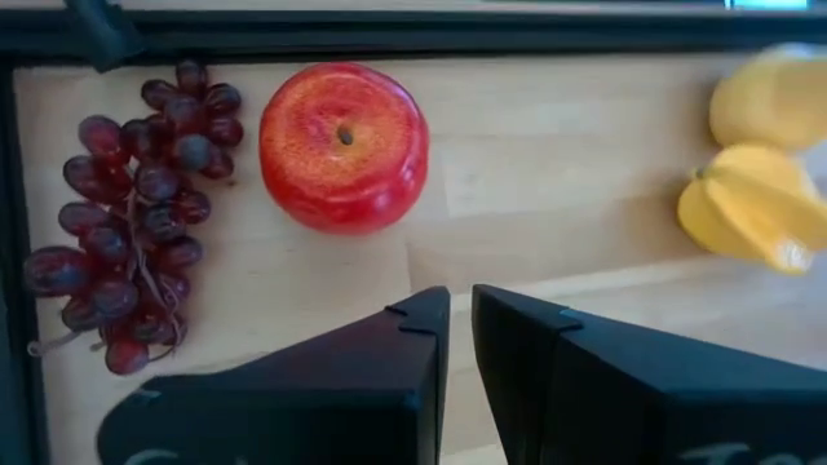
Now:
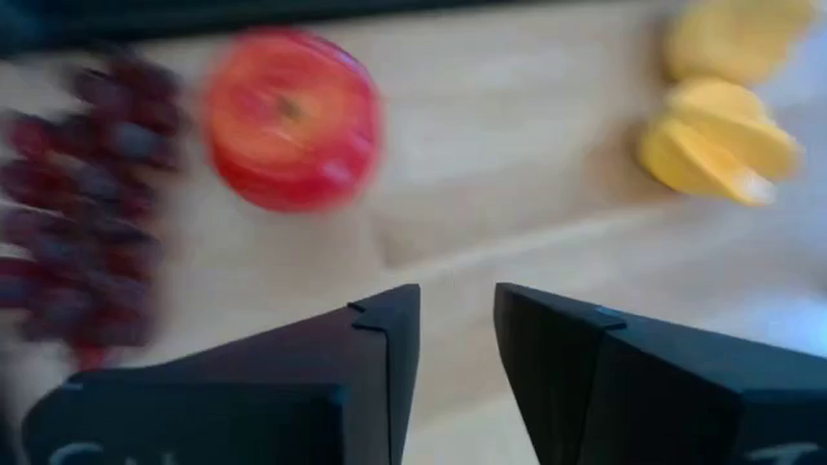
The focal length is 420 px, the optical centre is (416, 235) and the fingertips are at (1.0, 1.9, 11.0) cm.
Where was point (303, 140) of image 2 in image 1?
[353, 166]
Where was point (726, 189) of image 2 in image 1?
[762, 252]
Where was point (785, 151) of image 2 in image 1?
[824, 223]
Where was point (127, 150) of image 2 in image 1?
[190, 160]
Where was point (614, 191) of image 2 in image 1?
[650, 246]
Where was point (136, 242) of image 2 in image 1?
[185, 246]
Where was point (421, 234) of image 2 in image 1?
[456, 266]
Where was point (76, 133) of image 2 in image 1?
[146, 140]
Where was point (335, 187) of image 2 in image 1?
[378, 213]
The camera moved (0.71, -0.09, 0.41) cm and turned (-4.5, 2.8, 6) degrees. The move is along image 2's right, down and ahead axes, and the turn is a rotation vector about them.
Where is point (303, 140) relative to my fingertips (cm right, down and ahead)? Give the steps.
Same point in image 1: (353, 166)
Lens distortion: small
Corrected for the turn = (353, 166) rotated by (4.5, -2.8, -6) degrees = (322, 139)
Disparity in x = 322 - 303 = 19 px
Pixels from centre = 322 - 416 = -94 px
Depth = (focal length * move right - pixels from centre * move ahead) / disparity = (420 * 0.71 - (-94) * 0.41) / 19 = (298.2 - (-38.54)) / 19 = 336.74 / 19 = 17.7 cm
Right of the camera = (x - centre x) * depth / focal length = (303 - 416) * 17.7 / 420 = -4.8 cm
Down from the camera = (y - centre y) * depth / focal length = (140 - 235) * 17.7 / 420 = -4.0 cm
From the fingertips = (right, down, depth) - fingertips = (-4.8, -4.0, 17.7) - (1.0, 1.9, 11.0) = (-5.8, -5.9, 6.7) cm
Between the fingers? no
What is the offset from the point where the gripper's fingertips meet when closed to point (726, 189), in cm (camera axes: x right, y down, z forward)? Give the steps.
Same point in image 1: (762, 252)
Lens distortion: small
Corrected for the turn = (762, 252) rotated by (4.5, -2.8, -6) degrees = (728, 185)
Disparity in y = 185 - 189 = -4 px, too small to triangulate
Depth by eye ~ 25.7 cm
Right of the camera ~ 19.3 cm
Down from the camera ~ -2.9 cm
From the fingertips = (right, down, depth) - fingertips = (19.3, -2.9, 25.7) - (1.0, 1.9, 11.0) = (18.3, -4.8, 14.7) cm
Between the fingers? no
